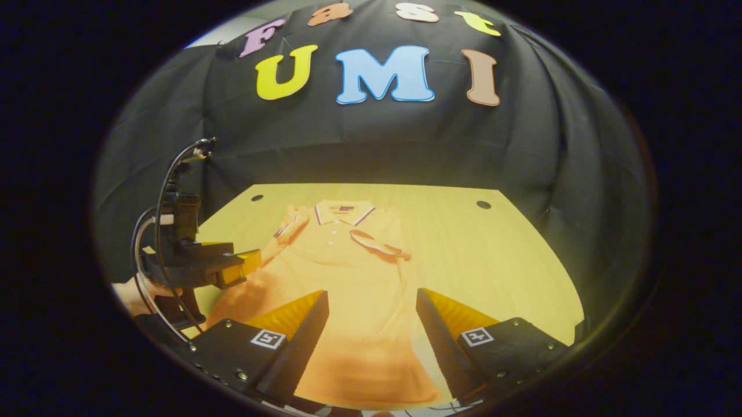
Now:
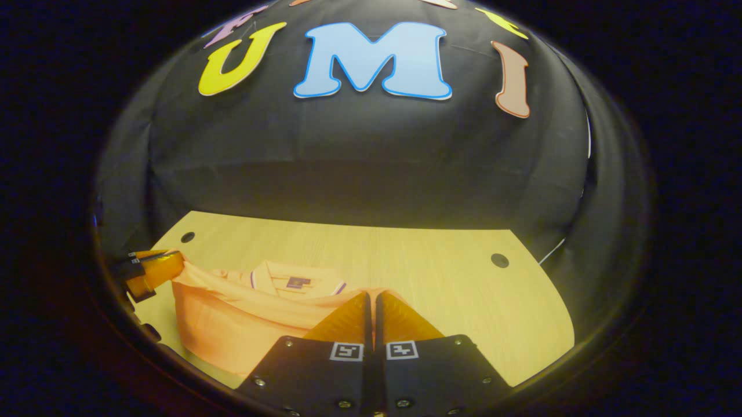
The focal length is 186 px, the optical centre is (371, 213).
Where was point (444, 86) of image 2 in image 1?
[429, 91]
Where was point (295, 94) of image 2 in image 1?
[338, 101]
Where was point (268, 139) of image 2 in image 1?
[322, 129]
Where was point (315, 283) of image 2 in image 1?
[356, 208]
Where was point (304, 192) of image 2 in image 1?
[347, 162]
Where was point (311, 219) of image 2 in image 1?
[351, 180]
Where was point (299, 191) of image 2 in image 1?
[344, 162]
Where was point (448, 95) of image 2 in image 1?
[432, 97]
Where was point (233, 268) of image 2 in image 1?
[301, 205]
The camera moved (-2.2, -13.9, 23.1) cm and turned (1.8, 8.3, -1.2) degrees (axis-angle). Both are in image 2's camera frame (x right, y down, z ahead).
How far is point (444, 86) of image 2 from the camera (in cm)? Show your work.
Match in image 1: (429, 91)
Lens distortion: too large to triangulate
Estimated depth ≈ 29.0 cm
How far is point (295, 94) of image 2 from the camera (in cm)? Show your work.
Match in image 1: (338, 101)
Lens distortion: too large to triangulate
Estimated depth ≈ 29.6 cm
